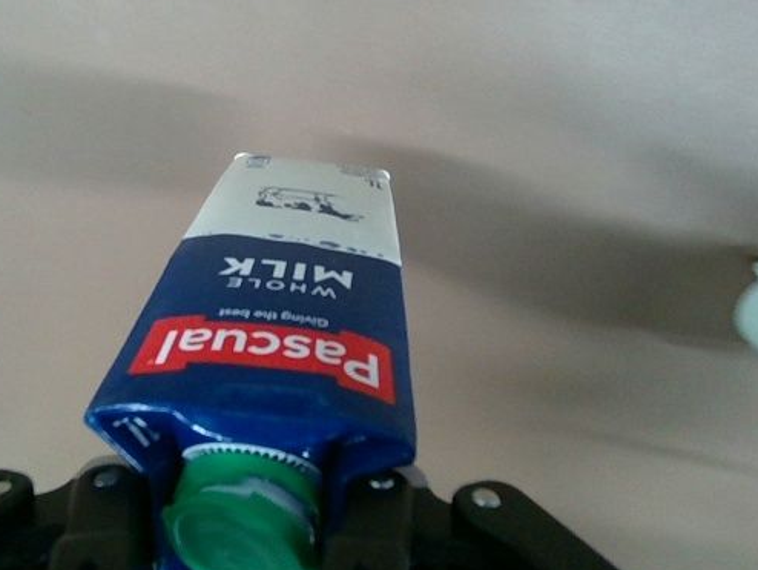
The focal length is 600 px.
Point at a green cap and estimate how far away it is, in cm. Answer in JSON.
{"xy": [241, 520], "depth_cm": 10.3}
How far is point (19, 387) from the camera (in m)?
0.55
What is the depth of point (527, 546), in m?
0.10
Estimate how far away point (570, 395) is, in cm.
52.6
